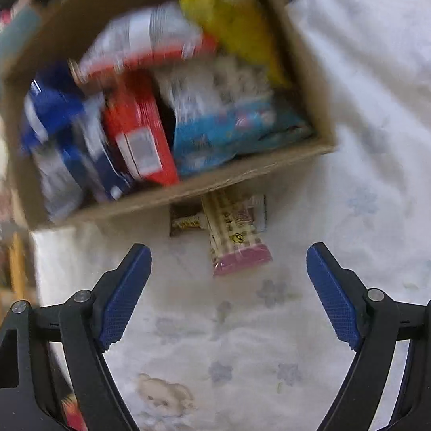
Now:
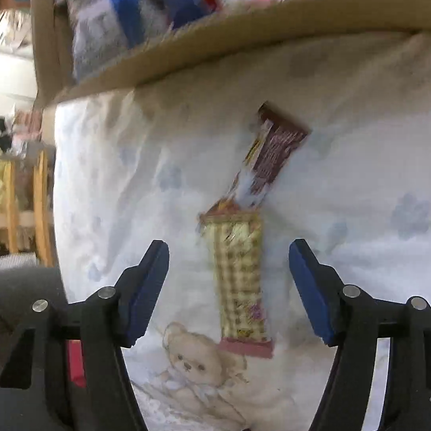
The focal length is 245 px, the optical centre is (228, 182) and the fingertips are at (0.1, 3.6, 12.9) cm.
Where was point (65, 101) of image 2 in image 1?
[46, 230]
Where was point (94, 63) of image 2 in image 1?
[60, 203]
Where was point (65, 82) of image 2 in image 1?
[42, 215]
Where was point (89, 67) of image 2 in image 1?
[57, 205]
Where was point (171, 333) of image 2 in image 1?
[140, 380]
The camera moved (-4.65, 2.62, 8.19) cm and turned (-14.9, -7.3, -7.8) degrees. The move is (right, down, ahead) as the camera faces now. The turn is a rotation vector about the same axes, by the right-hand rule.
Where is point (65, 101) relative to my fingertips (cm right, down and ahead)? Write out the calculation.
In image 1: (46, 230)
Lens distortion: too large to triangulate
Estimated depth ≈ 14.5 cm
Right of the camera ≈ -12.1 cm
Down from the camera ≈ -6.0 cm
Offset = (right, down, depth) - fingertips = (-12.1, -6.0, 14.5) - (0.1, 3.6, 12.9) = (-12.2, -9.6, 1.6) cm
Between the fingers? no
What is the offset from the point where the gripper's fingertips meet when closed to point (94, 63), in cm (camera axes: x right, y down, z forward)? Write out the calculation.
In image 1: (60, 203)
Lens distortion: too large to triangulate
Estimated depth ≈ 13.9 cm
Right of the camera ≈ -9.5 cm
Down from the camera ≈ -8.4 cm
Offset = (right, down, depth) - fingertips = (-9.5, -8.4, 13.9) - (0.1, 3.6, 12.9) = (-9.6, -12.0, 1.0) cm
Between the fingers? no
